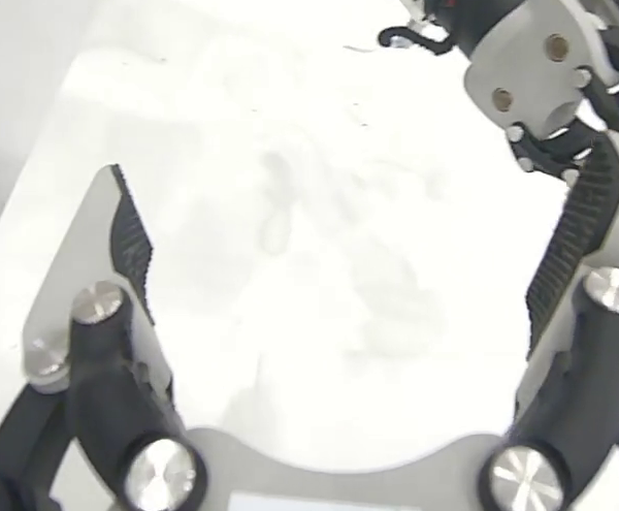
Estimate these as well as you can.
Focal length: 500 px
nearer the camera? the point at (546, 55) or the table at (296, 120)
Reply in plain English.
Going with the point at (546, 55).
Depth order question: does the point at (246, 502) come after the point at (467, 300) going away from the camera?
no
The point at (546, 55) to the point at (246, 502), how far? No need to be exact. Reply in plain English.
About 0.21 m, straight-line.
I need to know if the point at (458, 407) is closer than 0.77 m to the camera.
yes
